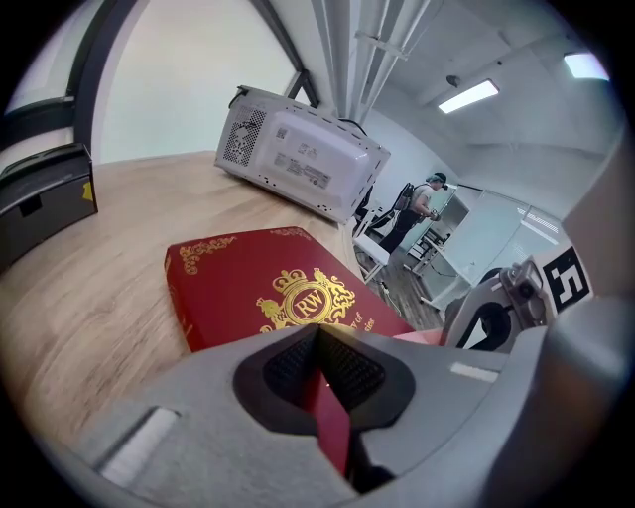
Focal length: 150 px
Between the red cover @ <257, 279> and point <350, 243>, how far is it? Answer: 34 centimeters.
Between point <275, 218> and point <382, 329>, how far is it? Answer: 29 centimeters.
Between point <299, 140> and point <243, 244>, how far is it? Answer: 30 centimeters.
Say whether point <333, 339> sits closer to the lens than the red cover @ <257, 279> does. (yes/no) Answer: Yes.
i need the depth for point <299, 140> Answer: 30 centimeters.
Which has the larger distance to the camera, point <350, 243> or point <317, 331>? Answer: Point <350, 243>.
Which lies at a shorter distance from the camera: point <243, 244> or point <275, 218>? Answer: Point <243, 244>.
